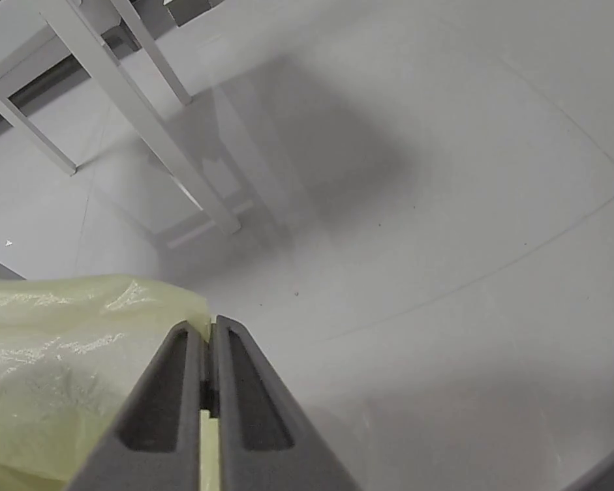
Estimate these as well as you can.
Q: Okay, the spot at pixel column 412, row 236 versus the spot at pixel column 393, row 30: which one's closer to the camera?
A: The spot at pixel column 412, row 236.
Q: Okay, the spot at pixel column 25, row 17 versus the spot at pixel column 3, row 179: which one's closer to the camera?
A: The spot at pixel column 25, row 17.
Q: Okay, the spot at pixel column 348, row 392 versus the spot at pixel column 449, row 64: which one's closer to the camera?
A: The spot at pixel column 348, row 392.
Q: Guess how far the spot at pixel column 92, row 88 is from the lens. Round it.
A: 34 in.
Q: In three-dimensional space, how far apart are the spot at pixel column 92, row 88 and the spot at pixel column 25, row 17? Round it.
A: 36 in.
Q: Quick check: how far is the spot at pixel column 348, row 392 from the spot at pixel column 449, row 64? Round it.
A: 19 in.
